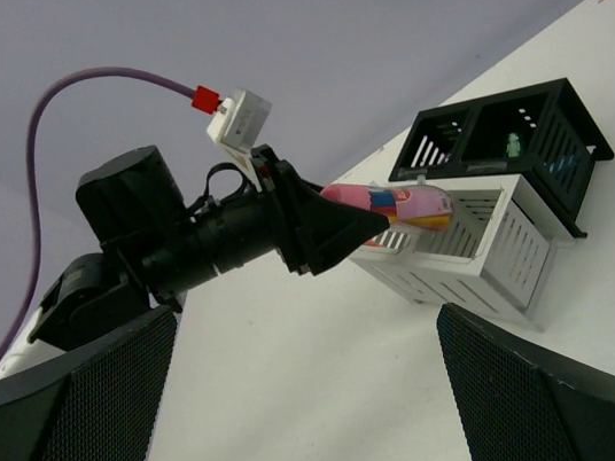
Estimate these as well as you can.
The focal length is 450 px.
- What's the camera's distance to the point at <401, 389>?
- 54.3 cm
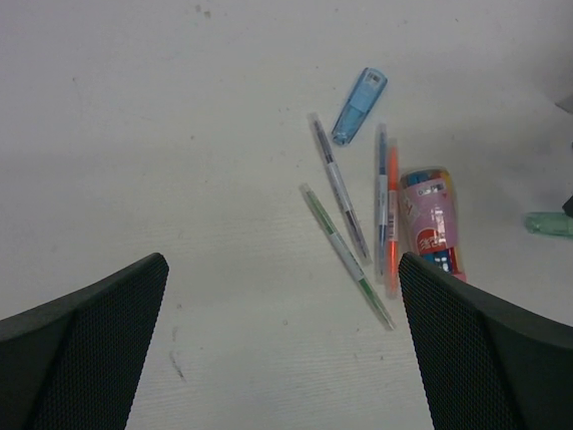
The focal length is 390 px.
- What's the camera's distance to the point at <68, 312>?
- 9.2 cm
